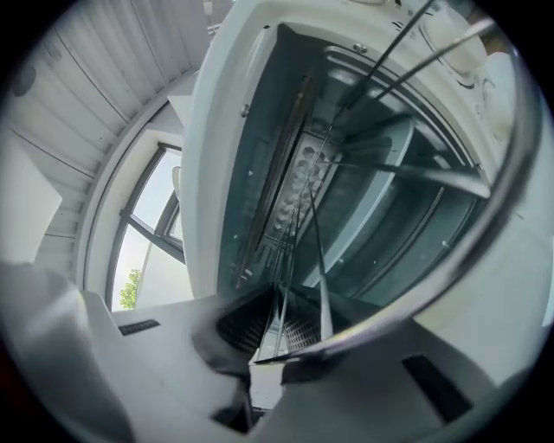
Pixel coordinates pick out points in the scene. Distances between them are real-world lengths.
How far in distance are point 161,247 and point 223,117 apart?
1.37 m

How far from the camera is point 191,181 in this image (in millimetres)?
62

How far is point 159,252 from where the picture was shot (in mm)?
981

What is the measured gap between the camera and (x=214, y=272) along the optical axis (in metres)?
0.11

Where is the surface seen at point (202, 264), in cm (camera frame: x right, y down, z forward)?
(-6.3, 3.9, 9.9)

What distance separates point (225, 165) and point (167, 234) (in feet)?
4.60

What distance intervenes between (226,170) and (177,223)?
54.85 inches

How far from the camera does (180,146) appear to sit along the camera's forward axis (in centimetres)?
109.1

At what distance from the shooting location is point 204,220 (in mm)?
78

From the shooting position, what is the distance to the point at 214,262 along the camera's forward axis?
0.340 feet

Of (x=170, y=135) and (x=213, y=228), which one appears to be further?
(x=170, y=135)

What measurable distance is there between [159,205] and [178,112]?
3.105 feet

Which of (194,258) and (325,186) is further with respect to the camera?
(325,186)

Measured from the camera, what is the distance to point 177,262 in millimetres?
978

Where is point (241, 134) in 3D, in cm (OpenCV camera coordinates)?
(-1.9, -4.5, 6.2)

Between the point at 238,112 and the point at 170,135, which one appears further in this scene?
the point at 170,135

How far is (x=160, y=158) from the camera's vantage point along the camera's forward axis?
1193 millimetres
